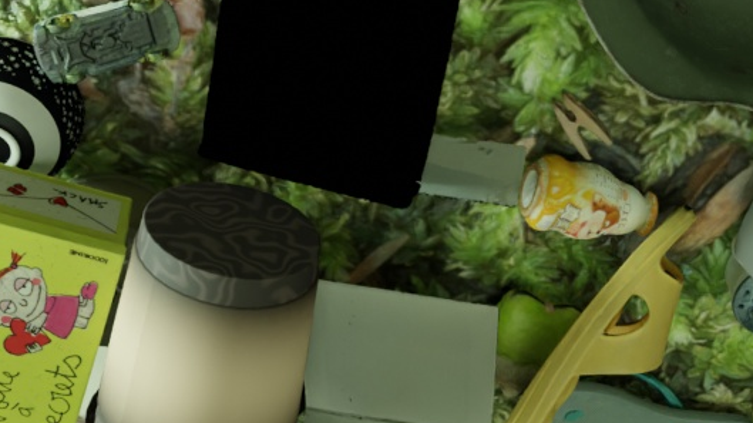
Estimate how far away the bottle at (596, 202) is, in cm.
106.5
